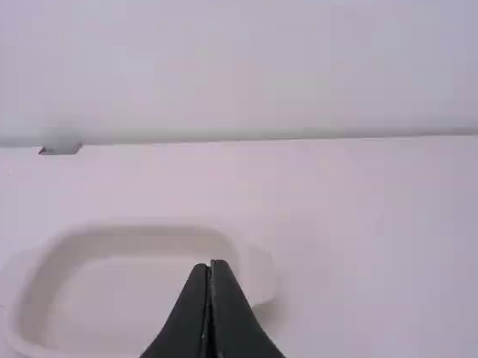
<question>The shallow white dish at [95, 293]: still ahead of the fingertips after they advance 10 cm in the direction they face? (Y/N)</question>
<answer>Y.</answer>
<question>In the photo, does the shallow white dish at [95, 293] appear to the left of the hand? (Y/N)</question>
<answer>Y.</answer>
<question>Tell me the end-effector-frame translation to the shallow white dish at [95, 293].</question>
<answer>Left: 11.0 cm, down: 18.2 cm, forward: 15.7 cm.</answer>
